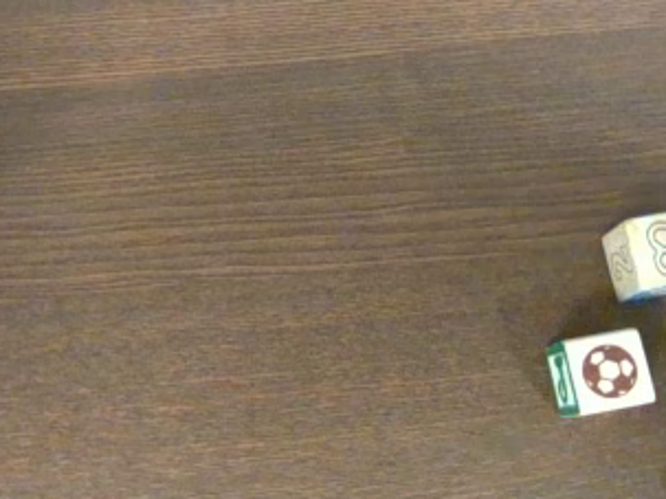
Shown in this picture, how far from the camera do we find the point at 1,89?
352 millimetres

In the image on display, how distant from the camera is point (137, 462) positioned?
30.4 centimetres

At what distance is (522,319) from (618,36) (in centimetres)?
14.9

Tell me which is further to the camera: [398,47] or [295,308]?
[398,47]

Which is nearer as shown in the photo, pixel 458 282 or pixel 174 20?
pixel 458 282

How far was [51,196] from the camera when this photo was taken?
13.26 inches

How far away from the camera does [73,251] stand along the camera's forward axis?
1.081 feet

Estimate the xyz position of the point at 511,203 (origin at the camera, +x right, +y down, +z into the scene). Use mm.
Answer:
(82, -21, 330)

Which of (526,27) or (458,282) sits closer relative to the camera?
(458,282)

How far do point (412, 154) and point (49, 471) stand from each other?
216 millimetres

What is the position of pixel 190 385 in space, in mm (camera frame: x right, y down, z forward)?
(-63, 60, 312)

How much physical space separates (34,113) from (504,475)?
0.276m

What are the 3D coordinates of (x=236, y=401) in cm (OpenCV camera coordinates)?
(-4.2, 6.7, 31.0)

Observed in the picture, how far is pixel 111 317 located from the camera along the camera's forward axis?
321 mm

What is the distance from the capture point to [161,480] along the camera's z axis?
30.2 cm

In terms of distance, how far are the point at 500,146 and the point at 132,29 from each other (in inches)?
7.42

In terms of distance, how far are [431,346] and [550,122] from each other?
12.1 cm

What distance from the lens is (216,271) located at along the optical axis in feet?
1.067

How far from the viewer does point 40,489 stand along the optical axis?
0.302 metres

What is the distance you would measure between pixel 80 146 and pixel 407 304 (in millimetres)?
173

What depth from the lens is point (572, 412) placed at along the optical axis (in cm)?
28.4
